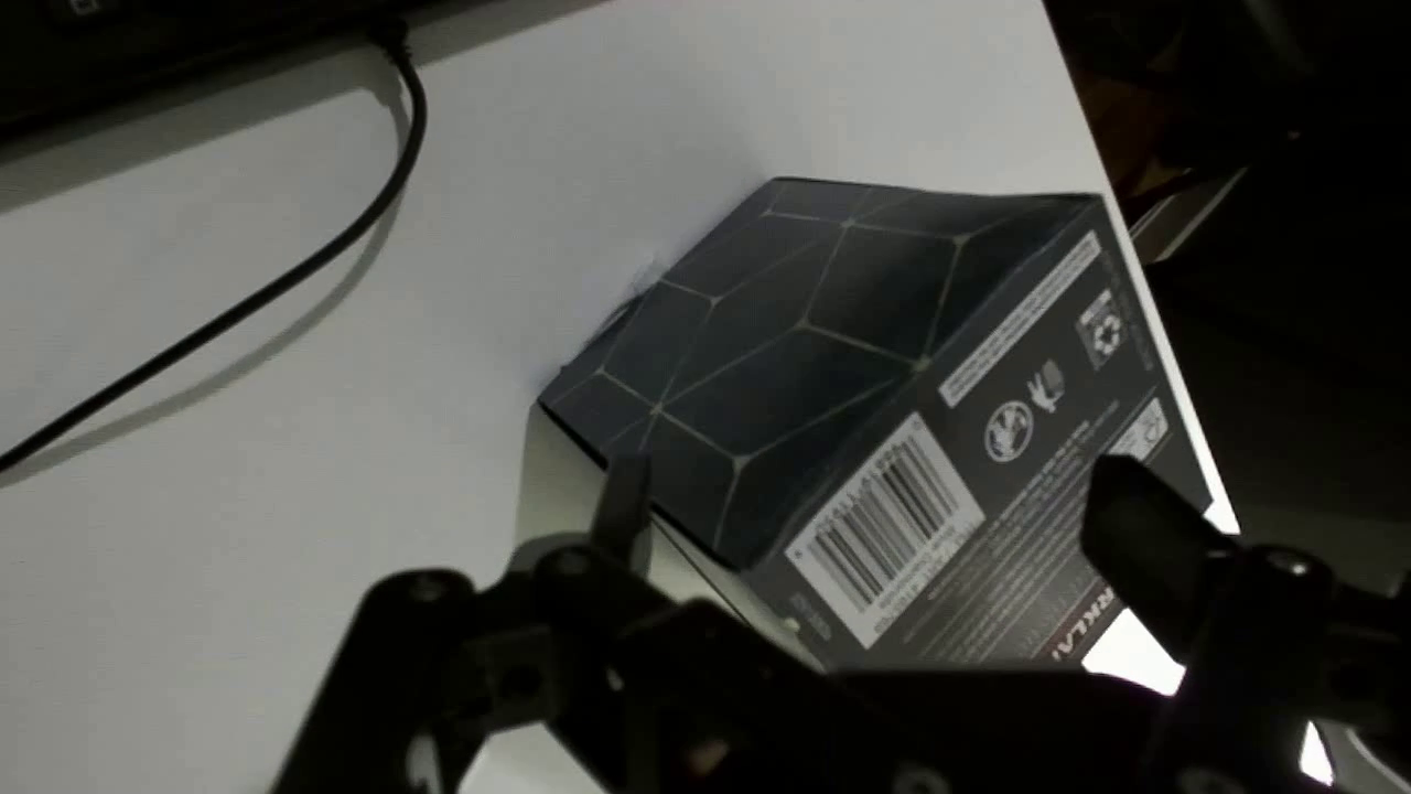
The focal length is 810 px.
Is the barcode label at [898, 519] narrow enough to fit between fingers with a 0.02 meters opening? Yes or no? No
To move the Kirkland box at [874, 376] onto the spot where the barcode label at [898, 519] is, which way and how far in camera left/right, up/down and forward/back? Right 0.005 meters, down 0.030 meters, forward 0.001 meters
